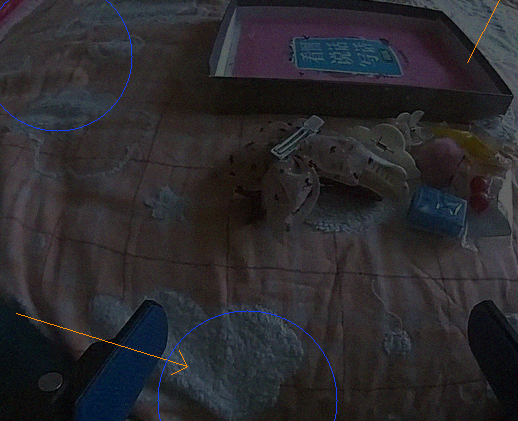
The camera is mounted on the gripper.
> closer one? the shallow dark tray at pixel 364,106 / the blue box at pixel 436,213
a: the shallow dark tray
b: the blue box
b
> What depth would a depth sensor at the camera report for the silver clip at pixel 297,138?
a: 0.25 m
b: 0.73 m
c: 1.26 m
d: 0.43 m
a
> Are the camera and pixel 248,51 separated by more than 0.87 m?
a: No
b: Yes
a
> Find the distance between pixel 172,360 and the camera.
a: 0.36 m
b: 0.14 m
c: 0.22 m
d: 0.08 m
c
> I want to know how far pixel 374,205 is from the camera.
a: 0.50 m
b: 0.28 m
b
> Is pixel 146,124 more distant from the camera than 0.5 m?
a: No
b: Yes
a
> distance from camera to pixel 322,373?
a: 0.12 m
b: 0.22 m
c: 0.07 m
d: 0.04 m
b
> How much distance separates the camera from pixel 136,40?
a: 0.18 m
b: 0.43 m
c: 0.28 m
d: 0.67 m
b
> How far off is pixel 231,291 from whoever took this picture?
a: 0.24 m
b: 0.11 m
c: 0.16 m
a
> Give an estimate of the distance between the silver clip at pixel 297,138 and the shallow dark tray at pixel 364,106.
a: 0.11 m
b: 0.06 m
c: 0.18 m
a
